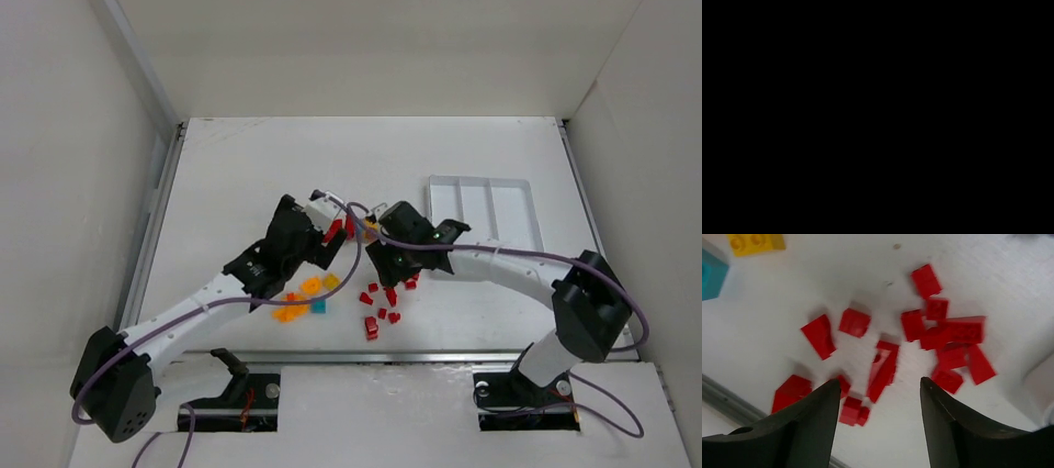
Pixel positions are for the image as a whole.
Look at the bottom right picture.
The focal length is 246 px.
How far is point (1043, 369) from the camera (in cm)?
18.8
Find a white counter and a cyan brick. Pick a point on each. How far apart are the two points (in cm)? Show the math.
White counter: pixel (844, 260), depth ≈ 18.4 cm
Cyan brick: pixel (705, 270), depth ≈ 18.1 cm
Difference in the image plane ≈ 10.4 cm
Depth difference = 18.4 - 18.1 = 0.3 cm
Straight-line distance = √(difference in the image plane² + depth difference²) = √(10.4² + 0.3²) = 10.4 cm
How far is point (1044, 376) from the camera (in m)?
0.182
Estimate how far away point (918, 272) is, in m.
0.168
